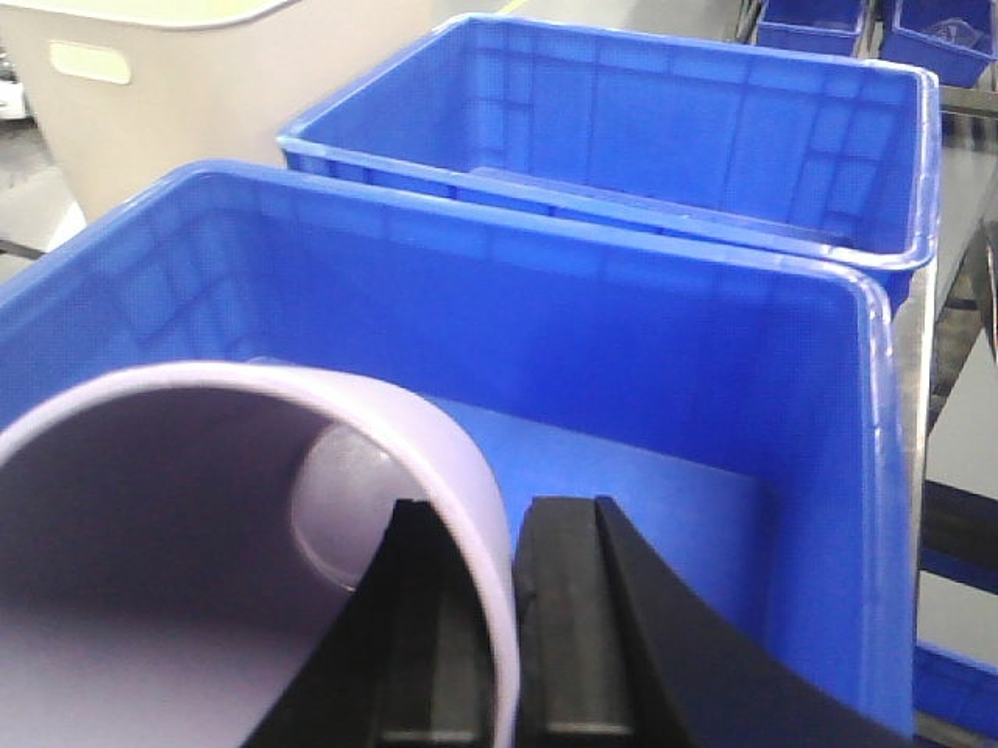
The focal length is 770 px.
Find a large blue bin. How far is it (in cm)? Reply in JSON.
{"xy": [816, 148], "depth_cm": 66.7}
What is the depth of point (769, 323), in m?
0.413
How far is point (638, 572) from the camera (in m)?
0.094
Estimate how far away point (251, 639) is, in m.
0.157
